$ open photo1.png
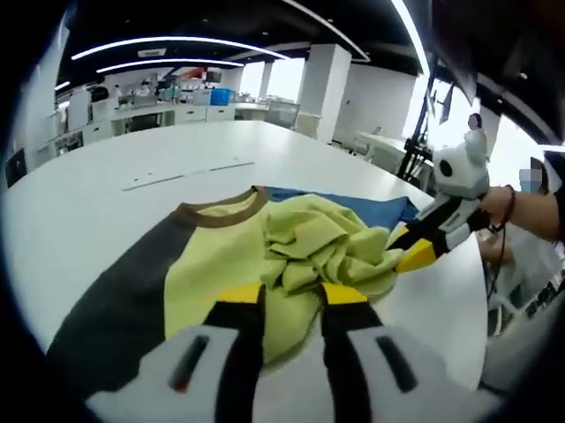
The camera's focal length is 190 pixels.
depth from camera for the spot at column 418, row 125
About 25.0 inches.
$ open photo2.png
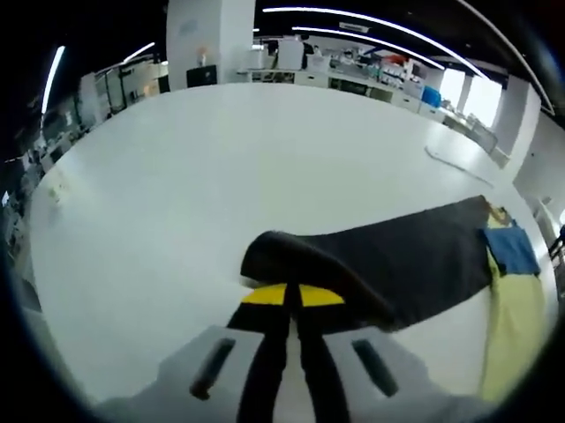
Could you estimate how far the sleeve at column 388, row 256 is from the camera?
About 6.2 inches.
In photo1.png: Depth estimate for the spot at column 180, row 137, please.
About 21.3 inches.
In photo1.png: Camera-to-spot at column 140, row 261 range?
About 5.5 inches.
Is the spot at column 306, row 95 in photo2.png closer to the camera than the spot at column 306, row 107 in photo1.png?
Yes.
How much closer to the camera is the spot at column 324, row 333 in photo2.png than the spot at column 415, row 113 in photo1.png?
129.3 inches.
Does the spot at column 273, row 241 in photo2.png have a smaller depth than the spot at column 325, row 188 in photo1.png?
Yes.
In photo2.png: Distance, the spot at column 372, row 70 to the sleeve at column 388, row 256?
About 248.4 inches.
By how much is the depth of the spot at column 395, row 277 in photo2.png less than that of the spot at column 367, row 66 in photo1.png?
139.1 inches.
